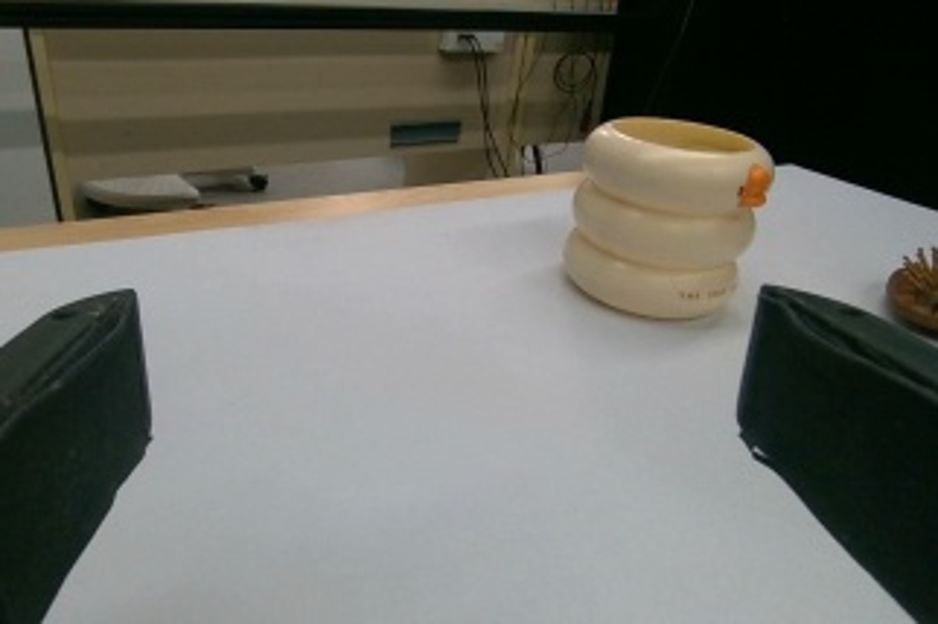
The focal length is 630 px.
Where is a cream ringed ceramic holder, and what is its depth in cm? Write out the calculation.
Pixel: (668, 193)
Edges: (576, 195), (748, 238)
Size in pixels = √((748 - 576)² + (238 - 195)²) = 177 px
Actual size ≈ 9.5 cm
Distance from the camera = focal length · actual size / size in pixels = 630 · 9.5 / 177 = 33.8 cm
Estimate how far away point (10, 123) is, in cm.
125.3
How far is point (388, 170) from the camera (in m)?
2.143
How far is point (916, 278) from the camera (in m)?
0.375
